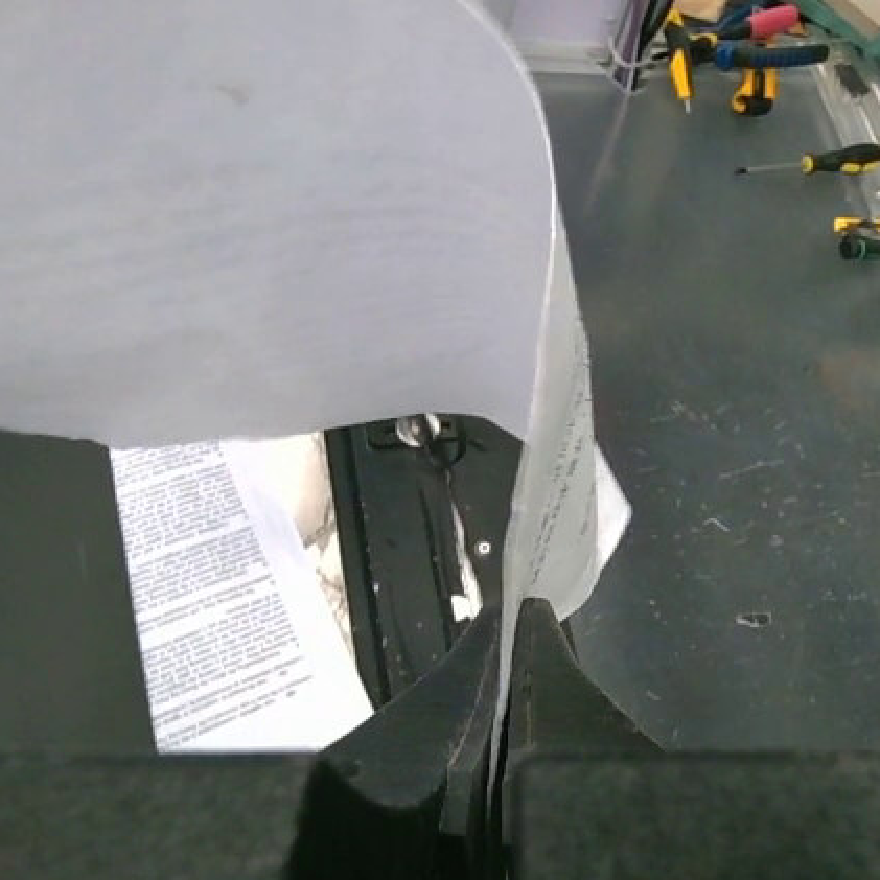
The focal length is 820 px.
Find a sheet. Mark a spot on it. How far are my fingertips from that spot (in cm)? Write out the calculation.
Where the fingertips would meet: pixel (519, 616), depth ≈ 14.9 cm
Sheet: pixel (249, 667), depth ≈ 48.7 cm
Ahead = object depth − fingertip depth = 48.7 − 14.9 = 33.8 cm
Right of the fingertips ≈ -17.6 cm
Down from the fingertips ≈ 7.4 cm
Distance = √(ahead² + right² + down²) = √(33.8² + (-17.6)² + 7.4²) = 38.8 cm
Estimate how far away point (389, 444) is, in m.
0.56
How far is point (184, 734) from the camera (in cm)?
46.5
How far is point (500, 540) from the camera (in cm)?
55.4
